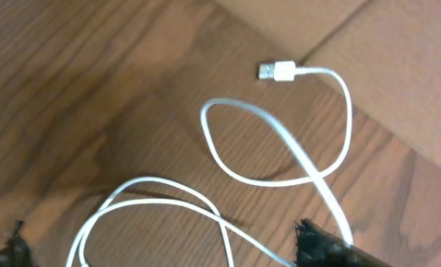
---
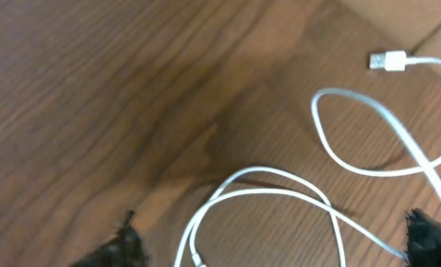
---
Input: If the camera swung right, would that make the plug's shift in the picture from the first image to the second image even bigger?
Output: no
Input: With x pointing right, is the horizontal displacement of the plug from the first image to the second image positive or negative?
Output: positive
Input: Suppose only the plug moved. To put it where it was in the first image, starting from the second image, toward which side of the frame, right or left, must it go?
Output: left
